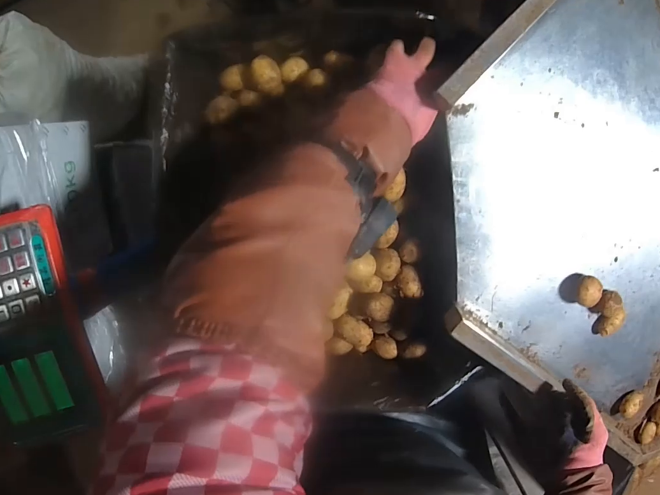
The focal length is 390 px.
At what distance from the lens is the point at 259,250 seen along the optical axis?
0.213 meters

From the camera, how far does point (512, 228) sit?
0.460 meters

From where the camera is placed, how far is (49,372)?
0.306 meters

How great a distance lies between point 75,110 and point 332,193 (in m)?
0.876

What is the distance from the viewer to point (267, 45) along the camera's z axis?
17.83 inches

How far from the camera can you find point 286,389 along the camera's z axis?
19.0 centimetres

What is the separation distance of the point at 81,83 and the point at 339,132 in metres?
0.844

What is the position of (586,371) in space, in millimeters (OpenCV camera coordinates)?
(408, 190, 498)

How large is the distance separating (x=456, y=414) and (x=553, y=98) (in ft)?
1.634

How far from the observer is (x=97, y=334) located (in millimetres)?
510

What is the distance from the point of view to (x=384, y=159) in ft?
1.182

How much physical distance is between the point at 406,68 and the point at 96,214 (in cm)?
53.6

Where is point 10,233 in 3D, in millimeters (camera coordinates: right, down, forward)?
(-298, -16, 278)

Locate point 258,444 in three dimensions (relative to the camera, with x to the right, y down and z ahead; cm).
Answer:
(-3.1, 8.8, 15.8)

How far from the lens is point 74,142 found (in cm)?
52.1

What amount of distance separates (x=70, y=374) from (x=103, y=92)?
0.891m

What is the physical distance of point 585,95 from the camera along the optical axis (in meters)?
0.415
